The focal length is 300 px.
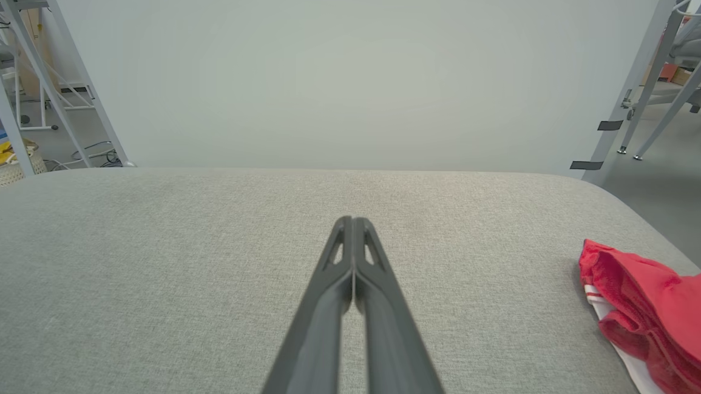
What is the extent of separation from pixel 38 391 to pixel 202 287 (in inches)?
5.53

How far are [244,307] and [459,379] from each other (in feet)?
0.607

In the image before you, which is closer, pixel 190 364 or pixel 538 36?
pixel 190 364

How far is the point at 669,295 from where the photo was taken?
0.244m

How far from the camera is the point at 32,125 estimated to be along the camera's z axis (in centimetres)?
196.3

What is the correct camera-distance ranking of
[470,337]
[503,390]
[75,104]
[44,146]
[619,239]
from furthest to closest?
[75,104]
[44,146]
[619,239]
[470,337]
[503,390]

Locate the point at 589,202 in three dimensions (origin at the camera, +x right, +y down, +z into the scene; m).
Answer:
(0.336, 0.007, 0.421)

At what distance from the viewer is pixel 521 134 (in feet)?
2.117

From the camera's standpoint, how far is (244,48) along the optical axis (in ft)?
2.015

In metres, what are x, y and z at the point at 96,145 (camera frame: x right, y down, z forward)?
(-1.434, -0.291, 1.614)

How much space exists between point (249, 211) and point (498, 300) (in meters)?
0.299

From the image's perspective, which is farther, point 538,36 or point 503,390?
point 538,36

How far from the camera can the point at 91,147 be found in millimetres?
1602

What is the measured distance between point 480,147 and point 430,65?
0.215m

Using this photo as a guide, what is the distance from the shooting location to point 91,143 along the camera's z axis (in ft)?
5.425

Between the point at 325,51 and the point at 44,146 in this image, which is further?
the point at 44,146

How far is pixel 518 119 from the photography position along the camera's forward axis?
2.056 ft

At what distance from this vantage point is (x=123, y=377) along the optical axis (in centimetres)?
22.1

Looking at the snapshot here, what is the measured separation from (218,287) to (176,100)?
600 millimetres

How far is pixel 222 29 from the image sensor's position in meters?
0.599

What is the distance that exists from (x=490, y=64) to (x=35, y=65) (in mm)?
1624

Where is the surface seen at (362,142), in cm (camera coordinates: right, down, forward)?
(2.7, -12.7, 70.1)

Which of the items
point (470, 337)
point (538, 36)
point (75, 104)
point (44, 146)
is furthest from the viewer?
point (75, 104)
